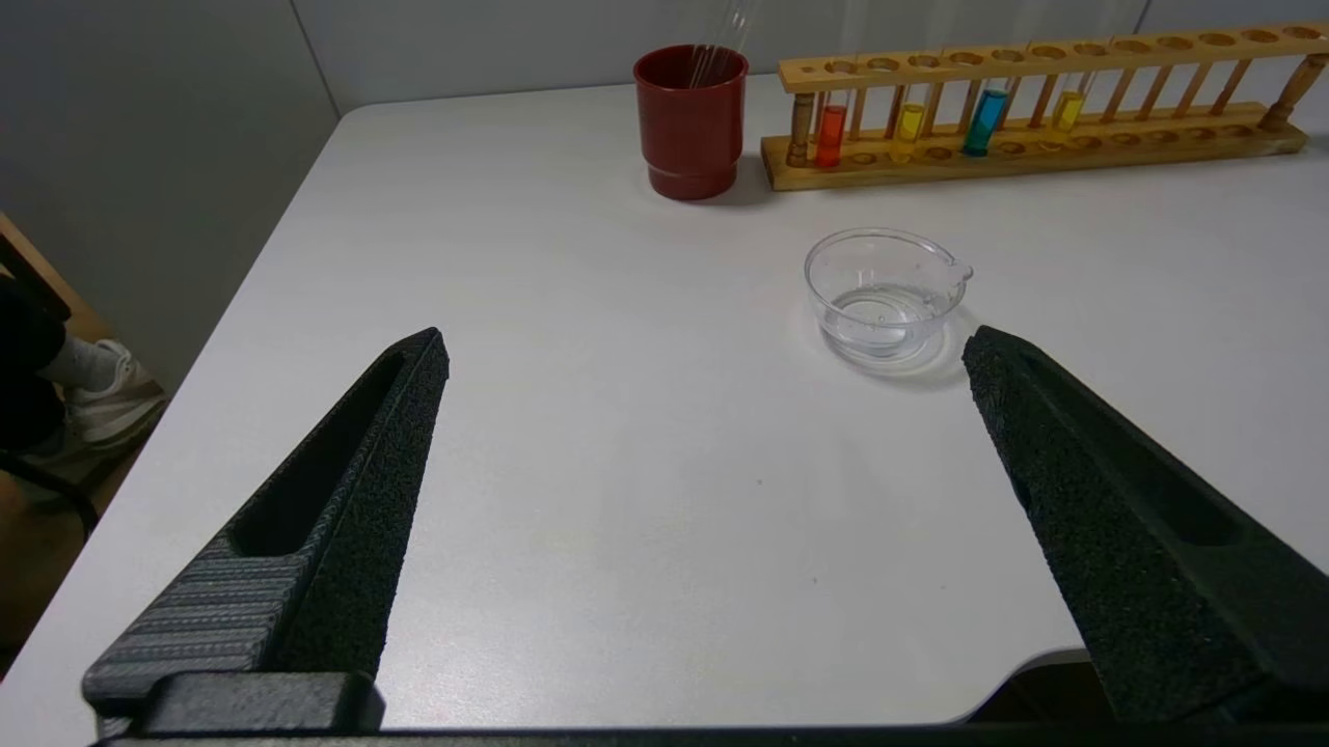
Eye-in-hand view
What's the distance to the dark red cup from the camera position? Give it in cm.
46.3

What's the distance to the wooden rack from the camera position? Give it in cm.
51.1

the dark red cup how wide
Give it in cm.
7.4

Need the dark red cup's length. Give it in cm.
11.4

